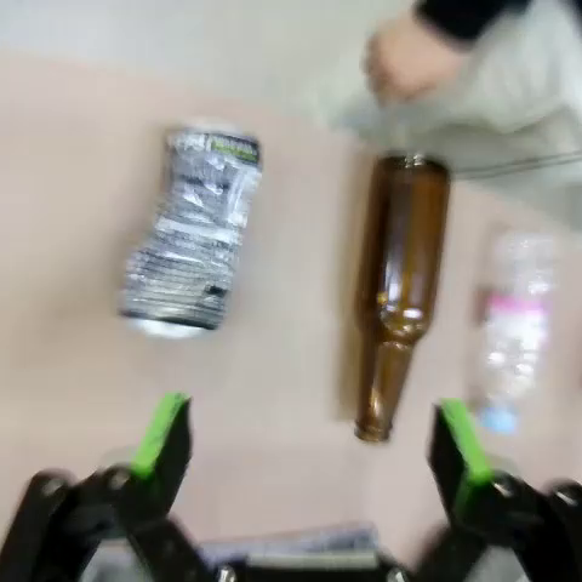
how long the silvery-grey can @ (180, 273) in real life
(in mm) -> That's around 107 mm.
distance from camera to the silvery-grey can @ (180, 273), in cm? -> 21.6 cm, roughly.
